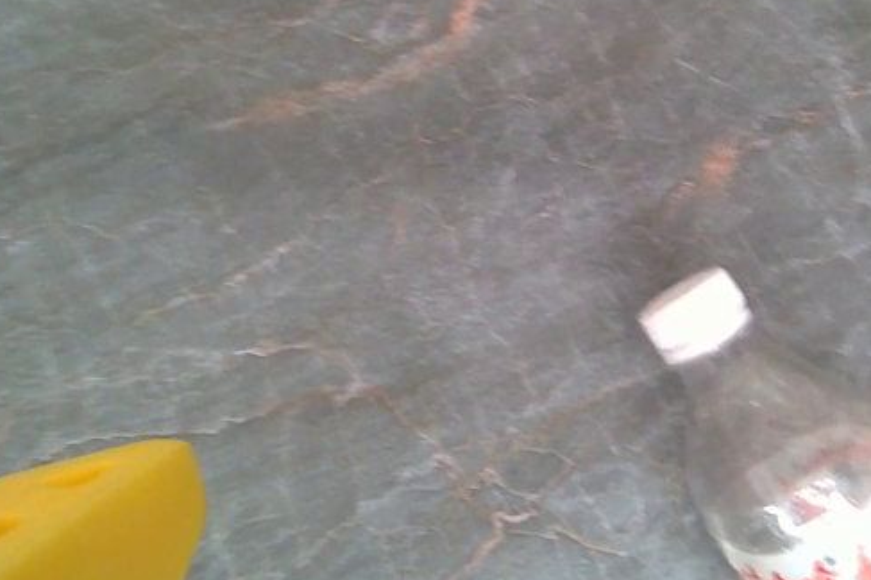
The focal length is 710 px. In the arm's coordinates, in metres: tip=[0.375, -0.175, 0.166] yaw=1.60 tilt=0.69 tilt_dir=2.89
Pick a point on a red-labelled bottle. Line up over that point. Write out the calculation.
Red-labelled bottle: pixel (791, 502)
Spot straight below the gripper: (458, 408)
Error right in the picture ~ 0.089 m
Error up in the picture ~ -0.025 m
Picture right, in the arm's axes = (cos(yaw), sin(yaw)) = (cos(1.60), sin(1.60)) = (-0.029, 1.000)
Picture up, in the arm's axes = (-sin(yaw), cos(yaw)) = (-1.000, -0.029)
Move = error right * picture right + error up * picture up = 0.089 * (-0.029, 1.000) + (-0.025) * (-1.000, -0.029) = (0.022, 0.090) m
Target = tip + move = (0.375, -0.175) + (0.022, 0.090) = (0.397, -0.085) m
Distance to move = sqrt(0.022**2 + 0.090**2) = 0.093 m
Already lined up (within 0.02 m)? 0.093 >= 0.02, so no
